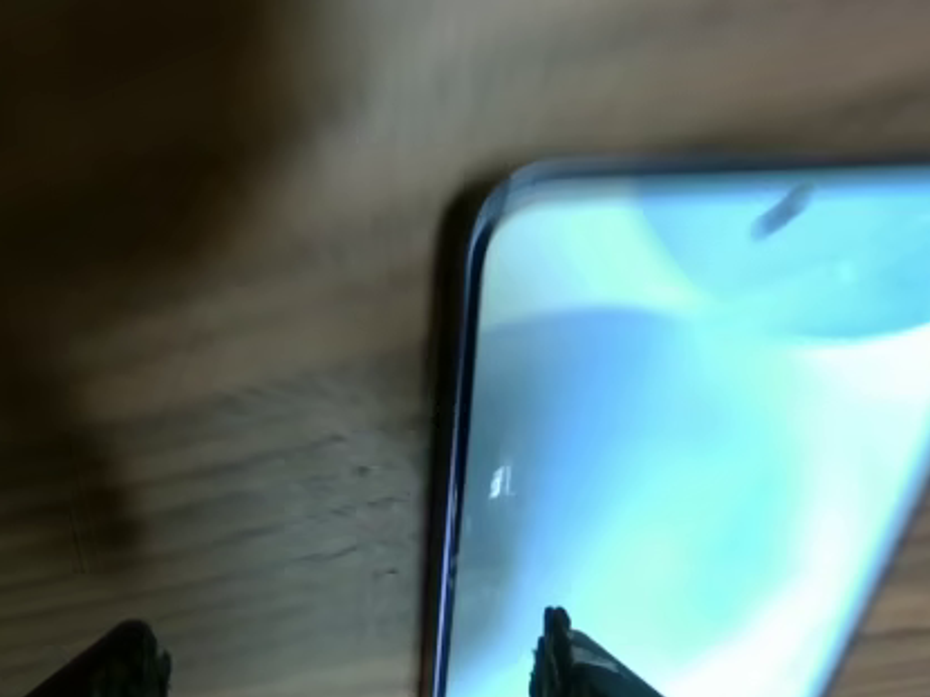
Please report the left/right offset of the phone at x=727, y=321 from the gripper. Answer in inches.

Right: 1.9 inches

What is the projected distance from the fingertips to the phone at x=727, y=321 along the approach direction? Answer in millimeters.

20 millimeters

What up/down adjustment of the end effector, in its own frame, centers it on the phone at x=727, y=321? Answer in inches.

Up: 1.6 inches

